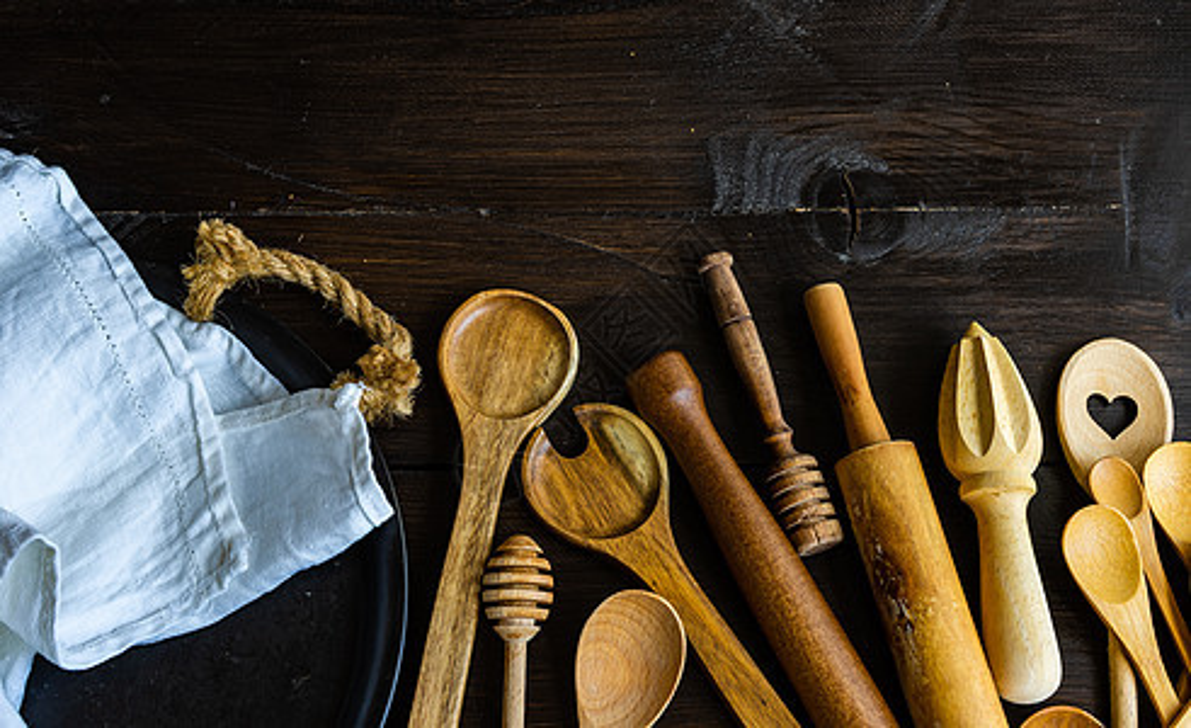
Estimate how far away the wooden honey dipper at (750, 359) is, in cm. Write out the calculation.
Endpoints: (704, 257), (821, 551)
Actual span ≈ 19.1 cm
Span in the image = sqrt((821 - 704)^2 + (551 - 257)^2) = 316 px
Focal length ≈ 1040 px
Depth = focal length * actual span / span in the image = 1040 * 19.1 / 316 = 62.9 cm
